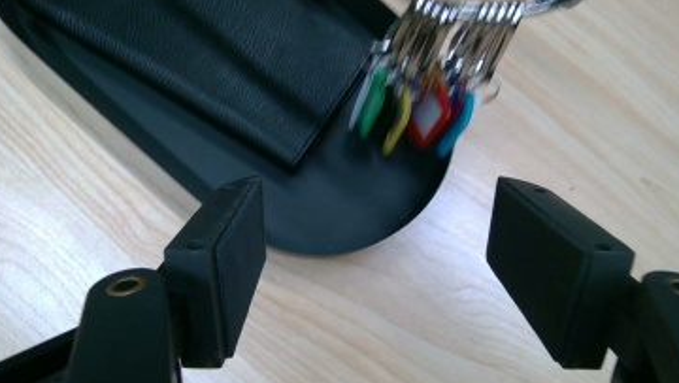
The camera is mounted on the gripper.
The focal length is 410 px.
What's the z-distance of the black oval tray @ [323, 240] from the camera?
Approximately 23.5 centimeters.
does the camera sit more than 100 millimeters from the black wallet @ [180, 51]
Yes.
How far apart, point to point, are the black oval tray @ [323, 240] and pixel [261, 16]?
Around 13.7 centimeters.
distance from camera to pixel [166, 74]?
It's 22.9 centimeters away.
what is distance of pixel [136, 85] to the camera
24.0 centimeters.
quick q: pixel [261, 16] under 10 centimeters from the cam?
No.
